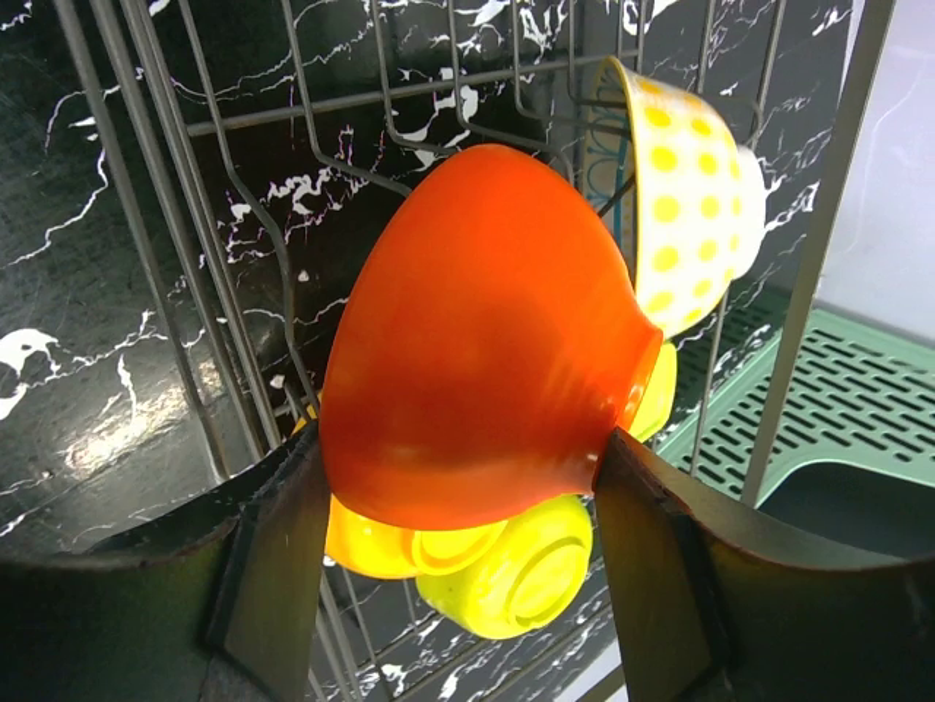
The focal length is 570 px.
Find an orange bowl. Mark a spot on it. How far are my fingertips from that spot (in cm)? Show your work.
Where the fingertips would meet: pixel (466, 432), depth ≈ 14.9 cm
Orange bowl: pixel (494, 350), depth ≈ 12.6 cm
Forward = object depth − fingertip depth = 12.6 − 14.9 = -2.3 cm
Right of the fingertips ≈ 0.6 cm
Down from the fingertips ≈ -2.1 cm
Straight-line distance = √(forward² + right² + down²) = √((-2.3)² + 0.6² + (-2.1)²) = 3.2 cm
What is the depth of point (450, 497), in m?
0.130
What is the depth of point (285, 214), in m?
0.224
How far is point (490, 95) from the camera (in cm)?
25.4
